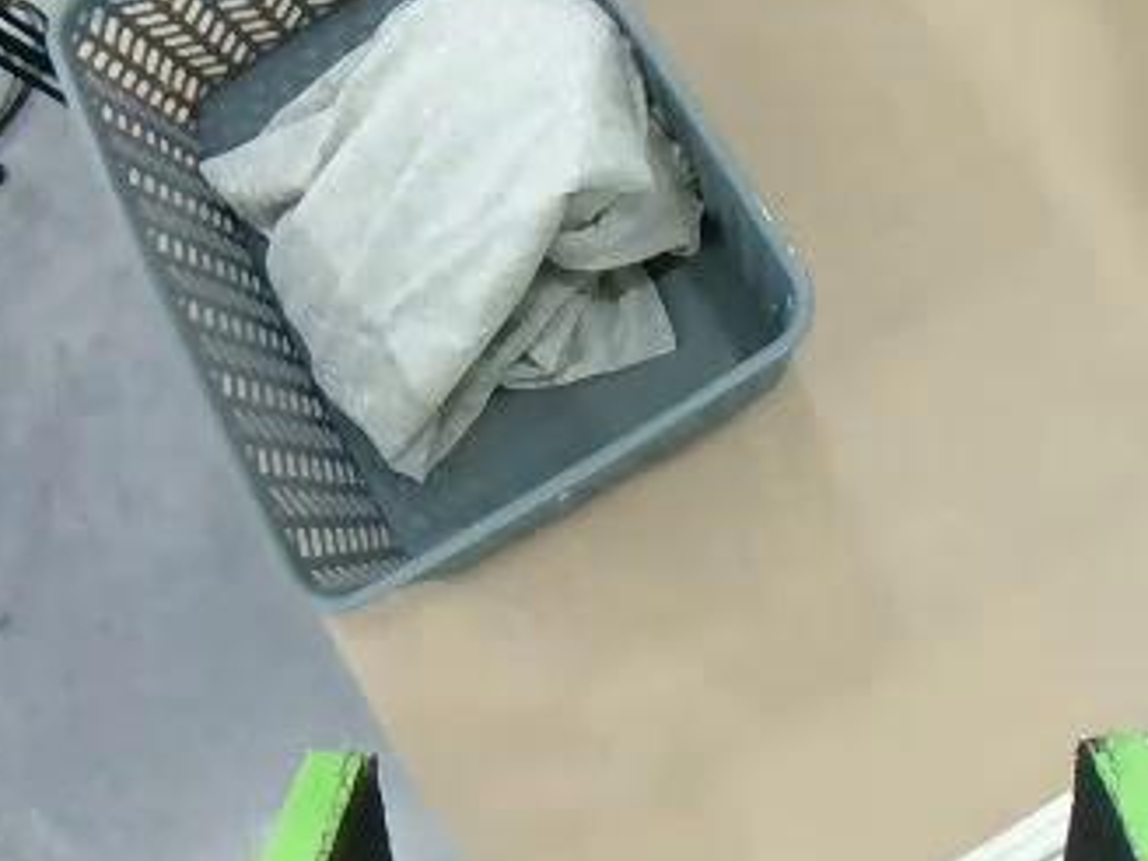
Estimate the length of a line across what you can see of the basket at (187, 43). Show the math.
Real span ~ 22.3 cm
Edge pixels: (184, 338), (653, 40)
Apparent span = sqrt((653 - 184)**2 + (338 - 40)**2) = 556 px
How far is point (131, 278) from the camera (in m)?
1.568
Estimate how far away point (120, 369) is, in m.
1.551
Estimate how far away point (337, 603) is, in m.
0.446
